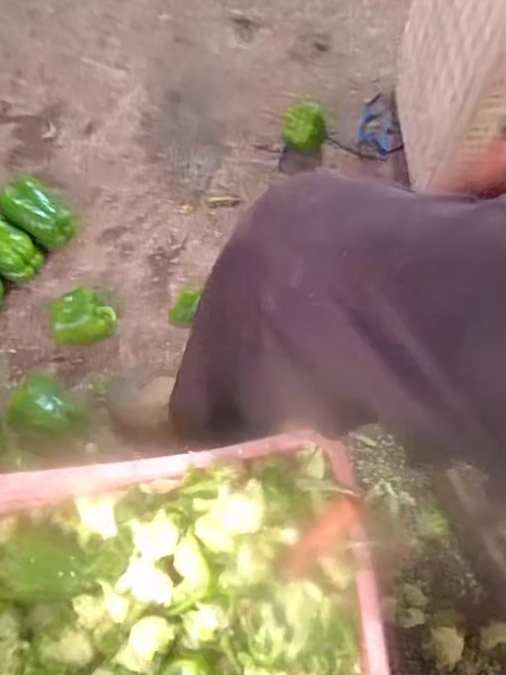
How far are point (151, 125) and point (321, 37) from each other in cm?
42.1

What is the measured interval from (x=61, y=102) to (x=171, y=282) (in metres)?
0.49

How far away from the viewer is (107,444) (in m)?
0.80

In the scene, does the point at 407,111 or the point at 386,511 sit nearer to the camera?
the point at 386,511

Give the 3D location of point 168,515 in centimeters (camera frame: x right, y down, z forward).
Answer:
(-8.6, 18.6, 49.8)

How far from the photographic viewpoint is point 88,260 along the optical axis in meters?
0.99

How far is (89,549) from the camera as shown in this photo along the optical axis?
53.1 cm

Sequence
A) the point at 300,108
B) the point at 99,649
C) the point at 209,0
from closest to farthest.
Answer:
the point at 99,649
the point at 300,108
the point at 209,0

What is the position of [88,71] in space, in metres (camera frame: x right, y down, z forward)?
(-0.336, -0.513, 1.234)

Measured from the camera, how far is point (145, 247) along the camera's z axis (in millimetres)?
1013

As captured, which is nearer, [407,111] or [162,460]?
[162,460]

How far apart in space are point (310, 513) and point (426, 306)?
0.806 ft

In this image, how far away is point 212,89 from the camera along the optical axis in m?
1.21

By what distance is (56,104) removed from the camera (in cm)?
119.2

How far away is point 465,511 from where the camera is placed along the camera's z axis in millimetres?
751

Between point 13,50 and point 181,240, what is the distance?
61.3 centimetres

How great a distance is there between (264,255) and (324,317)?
0.06 m

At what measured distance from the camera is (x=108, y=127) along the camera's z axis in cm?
117.5

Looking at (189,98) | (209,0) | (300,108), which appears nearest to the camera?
(300,108)

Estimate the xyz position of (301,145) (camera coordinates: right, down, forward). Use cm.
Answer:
(9.1, -32.7, 106.9)

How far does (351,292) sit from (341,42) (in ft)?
3.59

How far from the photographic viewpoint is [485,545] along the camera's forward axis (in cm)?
72.1

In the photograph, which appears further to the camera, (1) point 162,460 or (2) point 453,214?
(1) point 162,460
